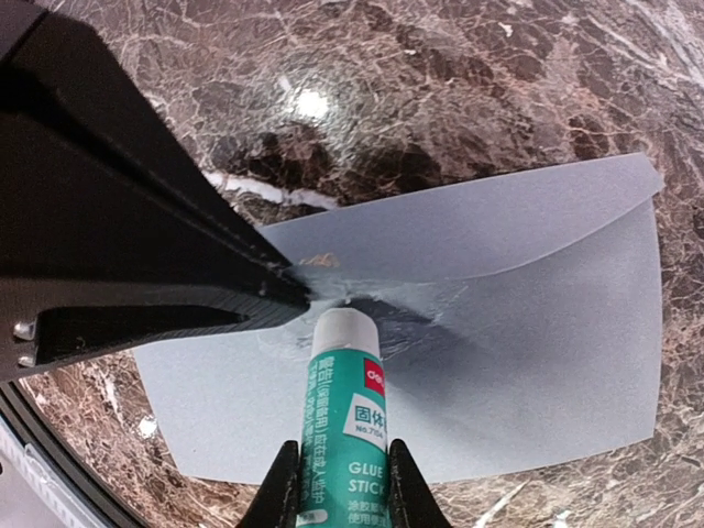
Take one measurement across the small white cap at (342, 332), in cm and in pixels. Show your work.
Actual span ≈ 2.0 cm
Edges: (314, 332), (377, 332)
Span in pixels = 377 - 314 = 63 px
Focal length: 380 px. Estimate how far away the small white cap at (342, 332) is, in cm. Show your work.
Distance = focal length × actual span / span in pixels = 380 × 2.0 / 63 = 12.1 cm
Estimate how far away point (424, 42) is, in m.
0.112
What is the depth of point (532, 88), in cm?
10.5
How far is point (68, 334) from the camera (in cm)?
6.7
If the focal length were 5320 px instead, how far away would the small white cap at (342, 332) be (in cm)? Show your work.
Distance = focal length × actual span / span in pixels = 5320 × 2.0 / 63 = 168.9 cm
